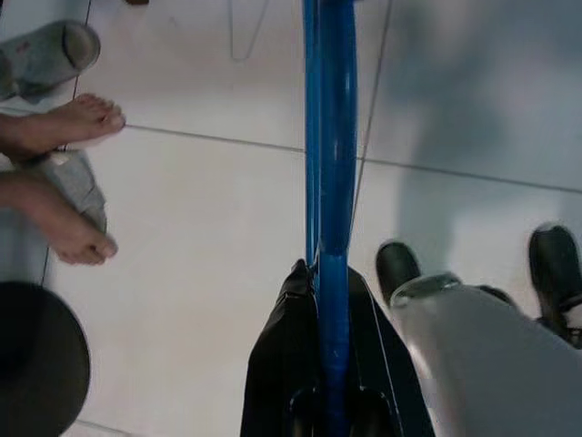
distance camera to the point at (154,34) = 670mm
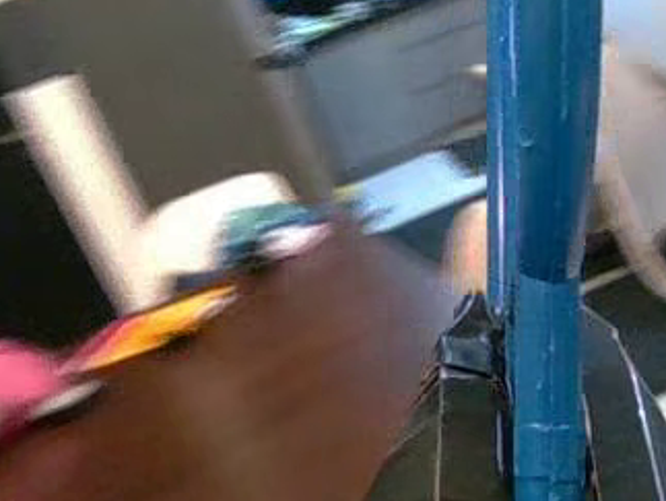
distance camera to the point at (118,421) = 857mm
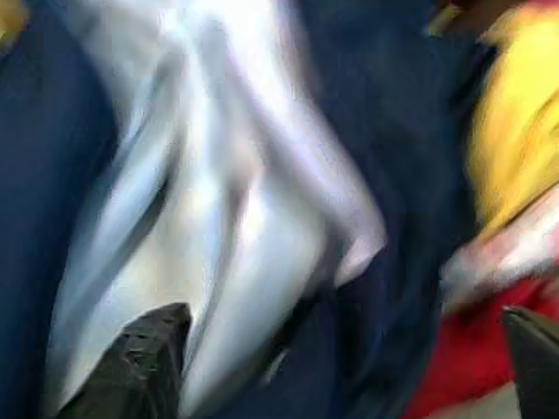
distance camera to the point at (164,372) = 90mm
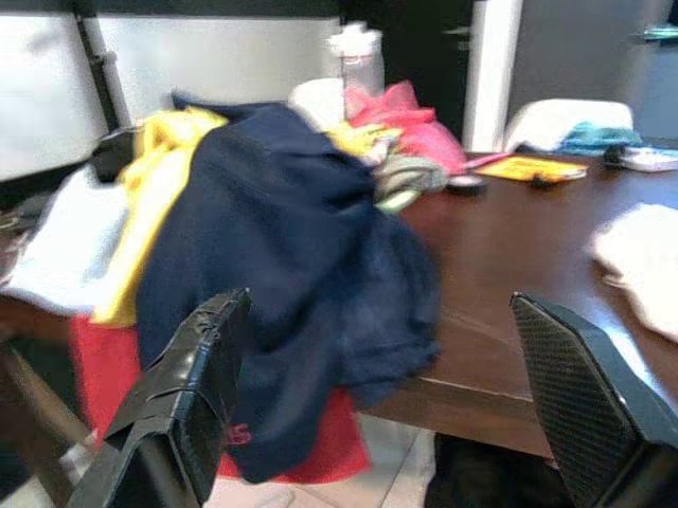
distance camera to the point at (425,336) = 331mm
